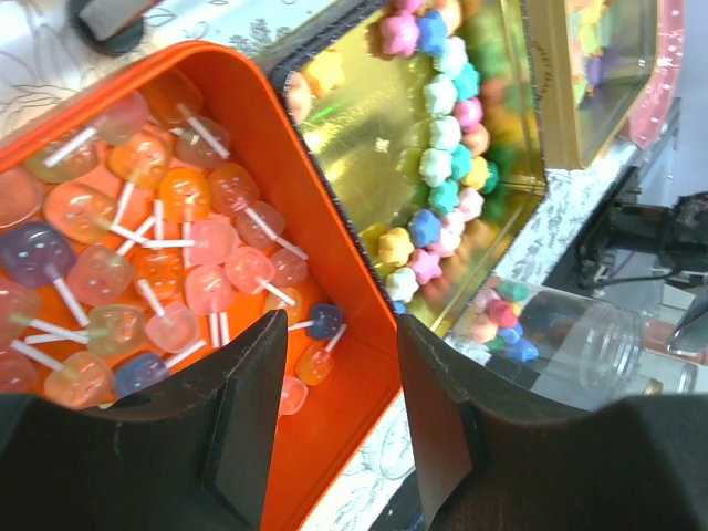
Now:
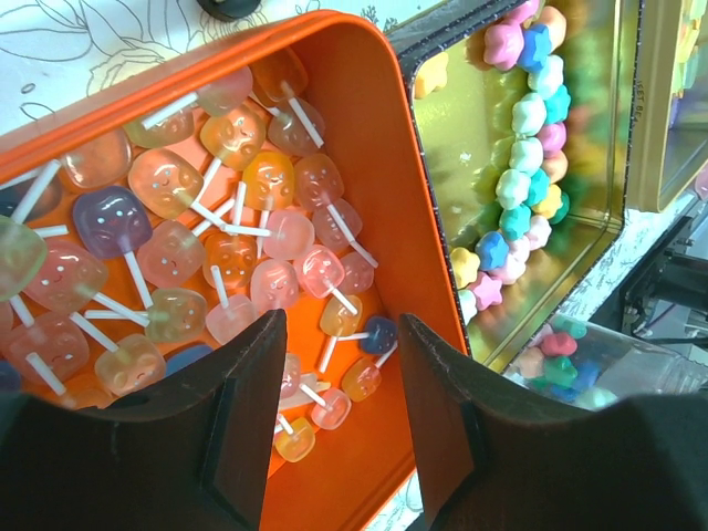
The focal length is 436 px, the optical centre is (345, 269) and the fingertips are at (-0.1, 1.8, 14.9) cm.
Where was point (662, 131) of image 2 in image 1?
[571, 92]
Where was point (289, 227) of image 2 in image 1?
[211, 234]
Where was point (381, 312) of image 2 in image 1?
[323, 300]
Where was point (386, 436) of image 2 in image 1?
[341, 413]
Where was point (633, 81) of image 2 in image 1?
[527, 52]
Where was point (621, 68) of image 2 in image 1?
[516, 40]
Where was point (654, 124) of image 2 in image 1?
[562, 87]
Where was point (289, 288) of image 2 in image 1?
[222, 289]
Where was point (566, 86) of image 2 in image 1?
[473, 64]
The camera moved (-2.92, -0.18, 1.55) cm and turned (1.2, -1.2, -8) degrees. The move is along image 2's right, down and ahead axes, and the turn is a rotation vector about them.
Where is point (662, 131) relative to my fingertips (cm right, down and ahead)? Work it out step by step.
Same point in image 1: (571, 92)
Lens distortion: small
Without the rotation = (571, 92) rotated by (-1.2, 1.2, 8) degrees = (603, 134)
Disparity in x = 603 - 662 = -59 px
Pixels from centre = 603 - 345 = 258 px
Depth = (focal length * move right - pixels from centre * move ahead) / disparity = (436 * (-2.92) - 258 * 1.55) / (-59) = (-1273.12 - 399.9) / (-59) = -1673.02 / (-59) = 28.4 cm
Right of the camera: about 21.0 cm
Down from the camera: about -9.1 cm
From the fingertips = (right, down, depth) - fingertips = (21.0, -9.1, 28.4) - (-0.1, 1.8, 14.9) = (21.1, -10.9, 13.5) cm
Between the fingers? no
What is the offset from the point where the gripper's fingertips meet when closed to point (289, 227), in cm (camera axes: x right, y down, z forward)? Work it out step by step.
Same point in image 1: (211, 234)
Lens distortion: small
Without the rotation = (211, 234) rotated by (-1.2, 1.2, 8) degrees = (227, 226)
Disparity in x = 227 - 289 = -62 px
Pixels from centre = 227 - 345 = -118 px
Depth = (focal length * move right - pixels from centre * move ahead) / disparity = (436 * (-2.92) - (-118) * 1.55) / (-62) = (-1273.12 - (-182.9)) / (-62) = -1090.22 / (-62) = 17.6 cm
Right of the camera = (x - centre x) * depth / focal length = (289 - 345) * 17.6 / 436 = -2.3 cm
Down from the camera = (y - centre y) * depth / focal length = (227 - 269) * 17.6 / 436 = -1.7 cm
From the fingertips = (right, down, depth) - fingertips = (-2.3, -1.7, 17.6) - (-0.1, 1.8, 14.9) = (-2.2, -3.5, 2.7) cm
Between the fingers? no
